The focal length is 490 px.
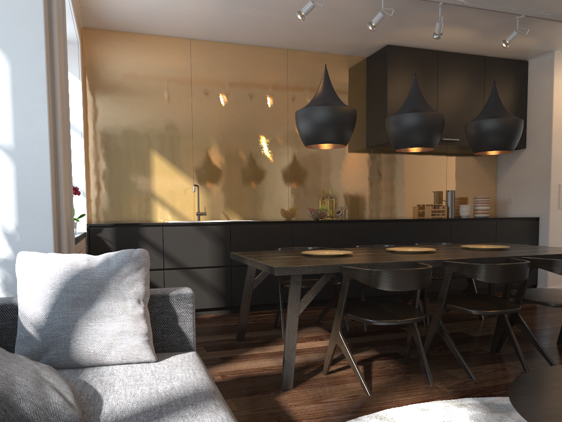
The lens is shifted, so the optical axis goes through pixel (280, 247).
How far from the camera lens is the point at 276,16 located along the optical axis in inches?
178

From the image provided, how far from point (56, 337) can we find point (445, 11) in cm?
436

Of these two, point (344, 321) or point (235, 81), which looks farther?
point (235, 81)

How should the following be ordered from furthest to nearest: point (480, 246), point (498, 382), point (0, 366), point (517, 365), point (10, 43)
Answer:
point (480, 246) → point (517, 365) → point (498, 382) → point (10, 43) → point (0, 366)

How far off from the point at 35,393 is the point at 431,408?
183cm

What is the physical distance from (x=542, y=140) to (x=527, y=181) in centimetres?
51

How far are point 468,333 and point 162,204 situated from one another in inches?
126

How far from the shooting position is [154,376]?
5.26 ft

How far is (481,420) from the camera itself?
2.23m

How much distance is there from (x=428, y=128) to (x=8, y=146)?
2523mm

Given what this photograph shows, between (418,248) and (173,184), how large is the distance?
8.82 ft

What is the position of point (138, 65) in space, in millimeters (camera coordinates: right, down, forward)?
(-1445, -1848, 4923)

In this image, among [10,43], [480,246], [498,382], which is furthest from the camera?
[480,246]

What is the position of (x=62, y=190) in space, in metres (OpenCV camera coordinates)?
(-1.04, -0.27, 2.30)

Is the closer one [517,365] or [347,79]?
[517,365]

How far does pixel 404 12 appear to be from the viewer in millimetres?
4460

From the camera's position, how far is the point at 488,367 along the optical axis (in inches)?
119

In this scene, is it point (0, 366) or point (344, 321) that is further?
point (344, 321)

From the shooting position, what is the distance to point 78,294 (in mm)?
1719

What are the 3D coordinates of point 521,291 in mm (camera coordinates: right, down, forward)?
(1564, 285, 3155)

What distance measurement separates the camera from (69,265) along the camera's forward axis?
1.78m

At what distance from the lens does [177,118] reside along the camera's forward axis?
5076 millimetres

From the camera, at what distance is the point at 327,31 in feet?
16.1
